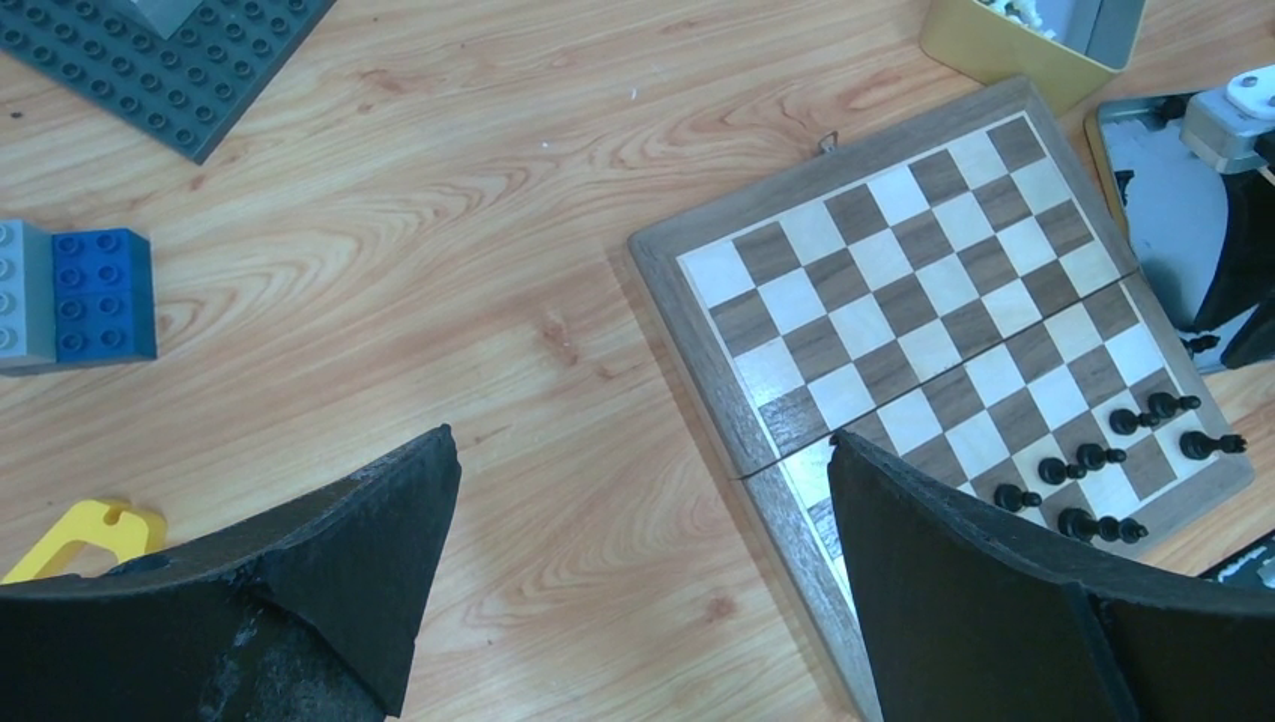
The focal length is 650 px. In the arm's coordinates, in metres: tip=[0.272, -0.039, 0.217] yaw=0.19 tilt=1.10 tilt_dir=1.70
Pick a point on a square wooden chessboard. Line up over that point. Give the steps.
Square wooden chessboard: at (901, 297)
Where the gripper would land: (598, 478)
Error right in the image ≈ 0.168 m
Error up in the image ≈ 0.103 m
Image right, in the arm's axes = (cos(yaw), sin(yaw)) = (cos(0.19), sin(0.19)) = (0.982, 0.189)
Image up, in the arm's axes = (-sin(yaw), cos(yaw)) = (-0.189, 0.982)
Move = error right × image right + error up × image up = 0.168 × (0.982, 0.189) + 0.103 × (-0.189, 0.982) = (0.146, 0.133) m
Target = tip + move = (0.272, -0.039) + (0.146, 0.133) = (0.418, 0.094) m
Length of the move = √(0.146² + 0.133²) = 0.197 m
Lined up already (within 0.02 m)? 0.197 ≥ 0.02, so no
